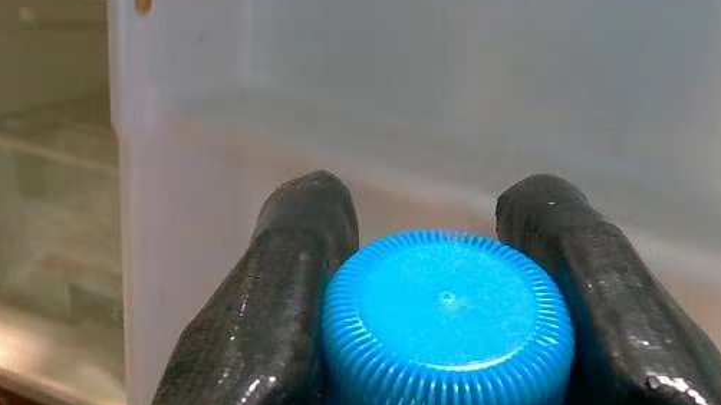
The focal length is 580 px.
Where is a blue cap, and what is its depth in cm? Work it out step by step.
Location: (448, 339)
Edge pixels: (328, 366), (569, 366)
Apparent size = 569 - 328 = 241 px
Physical size ≈ 2.6 cm
Distance from the camera = focal length · physical size / apparent size = 580 · 2.6 / 241 = 6.3 cm
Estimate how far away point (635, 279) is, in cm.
6.6
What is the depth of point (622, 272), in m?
0.068
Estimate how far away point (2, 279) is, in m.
0.723
